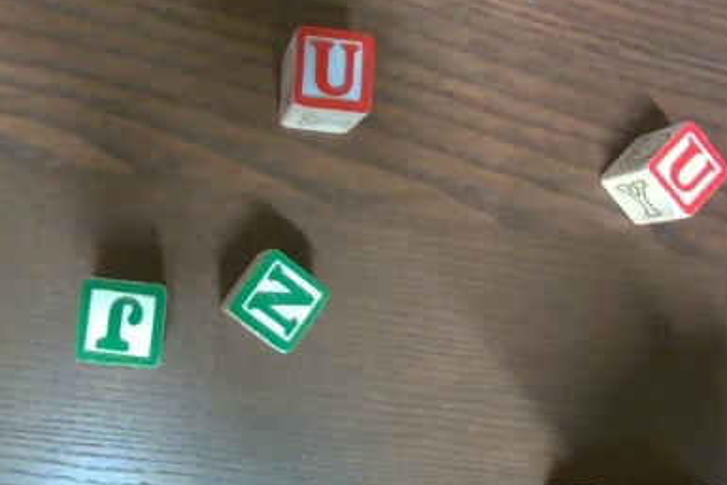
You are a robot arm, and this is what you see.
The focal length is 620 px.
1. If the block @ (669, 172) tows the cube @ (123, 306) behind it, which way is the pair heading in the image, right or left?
right
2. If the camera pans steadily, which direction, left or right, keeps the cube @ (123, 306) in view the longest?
left
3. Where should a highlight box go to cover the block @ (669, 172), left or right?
right
